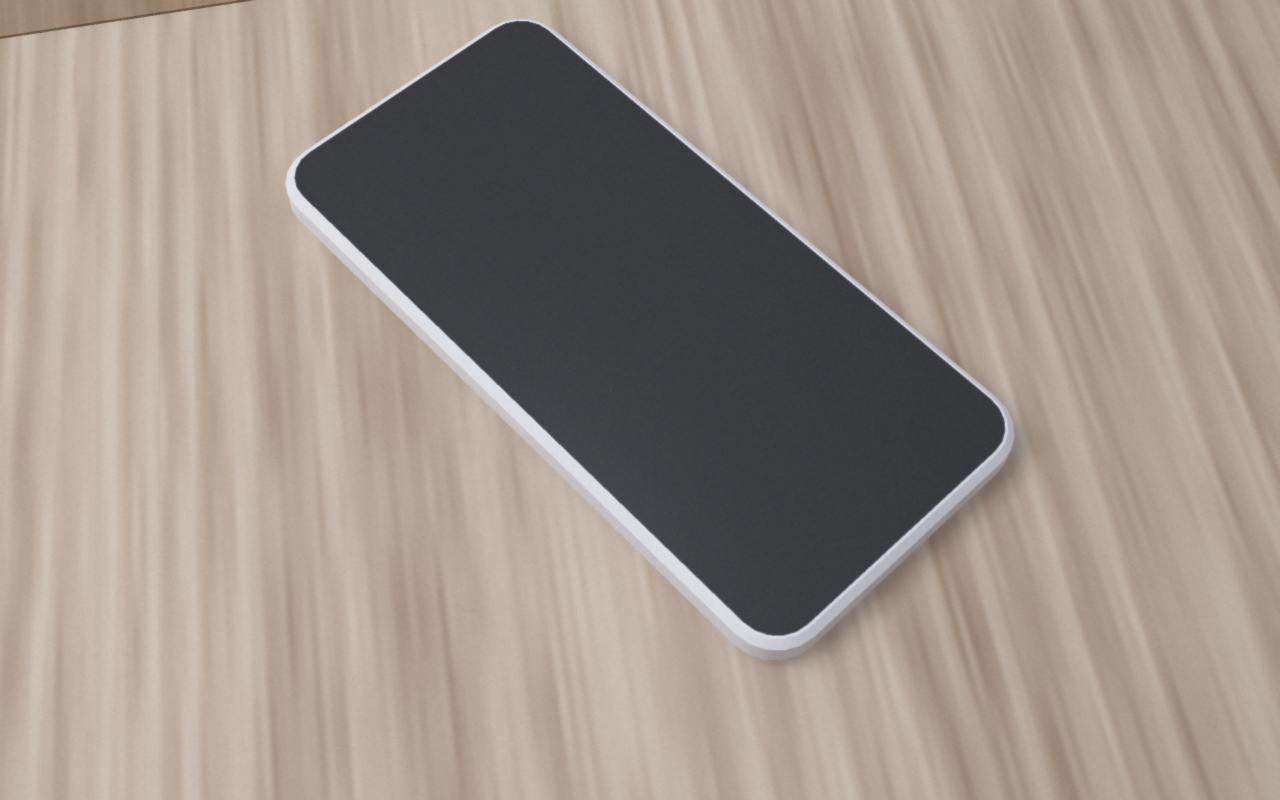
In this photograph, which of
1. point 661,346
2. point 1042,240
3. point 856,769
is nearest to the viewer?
point 856,769

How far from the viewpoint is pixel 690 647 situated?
0.29 meters

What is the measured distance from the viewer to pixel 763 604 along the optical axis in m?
0.28

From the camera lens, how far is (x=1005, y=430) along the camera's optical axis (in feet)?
0.99

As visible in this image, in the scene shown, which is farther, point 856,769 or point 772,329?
point 772,329

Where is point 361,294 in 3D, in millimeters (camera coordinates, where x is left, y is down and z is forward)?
(56, -21, 323)

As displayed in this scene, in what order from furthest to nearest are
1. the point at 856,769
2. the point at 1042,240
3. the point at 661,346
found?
the point at 1042,240, the point at 661,346, the point at 856,769

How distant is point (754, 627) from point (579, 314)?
7.3 centimetres

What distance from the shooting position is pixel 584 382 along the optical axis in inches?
11.98

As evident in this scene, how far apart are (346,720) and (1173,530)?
0.16 meters

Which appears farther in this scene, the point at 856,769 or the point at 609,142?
the point at 609,142

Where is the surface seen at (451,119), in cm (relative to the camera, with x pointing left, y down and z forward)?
(4.0, -5.9, 33.6)

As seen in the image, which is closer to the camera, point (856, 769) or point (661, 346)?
point (856, 769)

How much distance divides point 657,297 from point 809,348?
0.104ft

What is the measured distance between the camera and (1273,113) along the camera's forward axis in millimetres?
352

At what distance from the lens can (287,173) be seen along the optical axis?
1.083 feet

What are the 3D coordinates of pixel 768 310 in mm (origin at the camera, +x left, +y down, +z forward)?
(-25, -18, 313)

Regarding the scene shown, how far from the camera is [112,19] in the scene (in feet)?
1.18

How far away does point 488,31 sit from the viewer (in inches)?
13.73

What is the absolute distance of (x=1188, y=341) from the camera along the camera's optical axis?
321mm

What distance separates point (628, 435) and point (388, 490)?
0.05 m

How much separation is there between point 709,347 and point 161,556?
110 mm

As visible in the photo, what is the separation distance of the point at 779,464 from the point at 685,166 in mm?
72
